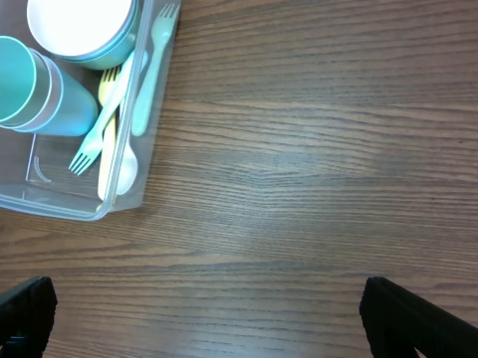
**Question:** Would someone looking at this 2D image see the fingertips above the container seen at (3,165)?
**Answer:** No

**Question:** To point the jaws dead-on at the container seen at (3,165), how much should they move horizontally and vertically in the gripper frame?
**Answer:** Left by 8.9 inches / down by 2.6 inches

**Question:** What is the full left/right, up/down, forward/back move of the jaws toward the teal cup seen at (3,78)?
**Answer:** Left by 7.5 inches / up by 1.2 inches / forward by 9.6 inches

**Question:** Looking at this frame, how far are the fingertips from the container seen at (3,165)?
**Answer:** 13.8 inches

